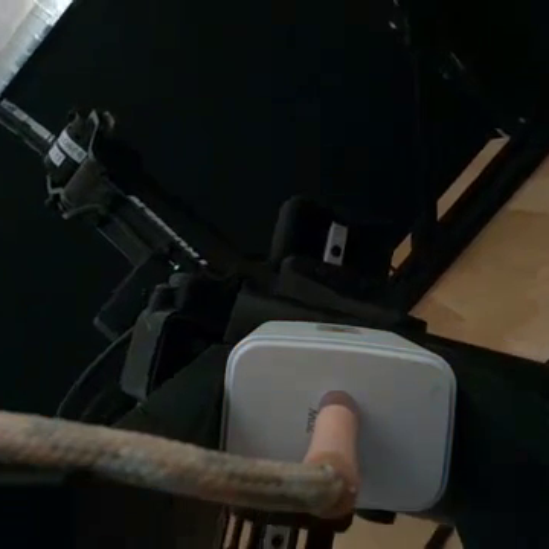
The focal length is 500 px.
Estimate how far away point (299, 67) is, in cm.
98.7
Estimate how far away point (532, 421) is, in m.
0.069
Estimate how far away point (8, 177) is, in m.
1.113
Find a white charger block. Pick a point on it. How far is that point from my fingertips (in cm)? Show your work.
Where the fingertips would meet: at (320, 365), depth ≈ 11.0 cm
White charger block: at (296, 360), depth ≈ 8.2 cm
Forward = object depth − fingertip depth = 8.2 − 11.0 = -2.8 cm
Right of the fingertips ≈ -0.7 cm
Down from the fingertips ≈ -0.6 cm
Straight-line distance = √(forward² + right² + down²) = √((-2.8)² + (-0.7)² + (-0.6)²) = 2.9 cm
